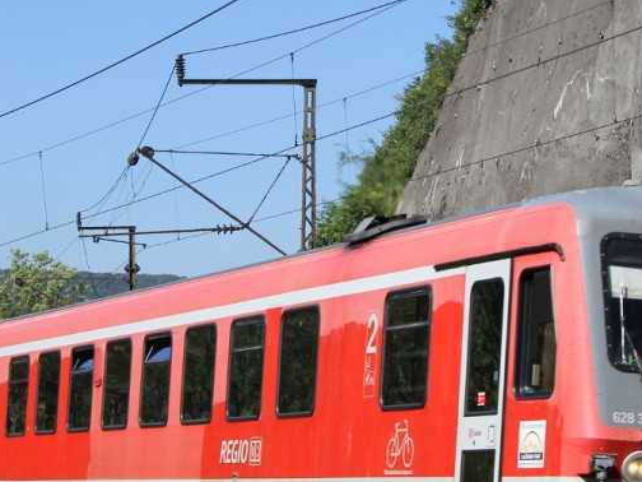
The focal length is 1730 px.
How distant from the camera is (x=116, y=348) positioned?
18483 millimetres

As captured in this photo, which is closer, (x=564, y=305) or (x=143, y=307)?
(x=564, y=305)

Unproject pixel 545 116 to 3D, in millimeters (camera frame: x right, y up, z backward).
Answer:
(5100, 2817, -39184)

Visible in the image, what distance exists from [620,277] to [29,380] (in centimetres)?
1123

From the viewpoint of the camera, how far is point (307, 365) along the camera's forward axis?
47.7 ft

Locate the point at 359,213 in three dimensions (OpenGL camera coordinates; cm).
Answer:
(123, 86, -5458)

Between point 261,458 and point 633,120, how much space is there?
21.1 m

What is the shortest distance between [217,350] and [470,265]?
4.56 metres

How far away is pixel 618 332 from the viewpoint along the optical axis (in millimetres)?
11063

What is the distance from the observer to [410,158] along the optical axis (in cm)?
5142

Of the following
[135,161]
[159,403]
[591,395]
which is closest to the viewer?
[591,395]

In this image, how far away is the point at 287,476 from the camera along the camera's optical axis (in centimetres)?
1468

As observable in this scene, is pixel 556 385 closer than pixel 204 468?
Yes

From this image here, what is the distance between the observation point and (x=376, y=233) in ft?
46.6

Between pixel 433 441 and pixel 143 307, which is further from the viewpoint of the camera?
pixel 143 307

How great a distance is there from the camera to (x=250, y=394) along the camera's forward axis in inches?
610

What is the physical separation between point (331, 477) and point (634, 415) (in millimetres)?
3635

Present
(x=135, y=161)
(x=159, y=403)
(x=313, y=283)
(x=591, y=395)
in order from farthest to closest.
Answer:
1. (x=135, y=161)
2. (x=159, y=403)
3. (x=313, y=283)
4. (x=591, y=395)

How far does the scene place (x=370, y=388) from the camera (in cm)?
1344

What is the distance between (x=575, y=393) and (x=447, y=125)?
116 ft

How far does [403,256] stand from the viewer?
524 inches

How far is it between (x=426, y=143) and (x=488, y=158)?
7.55 metres

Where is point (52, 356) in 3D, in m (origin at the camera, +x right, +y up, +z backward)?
(-3.13, -1.35, -20.31)
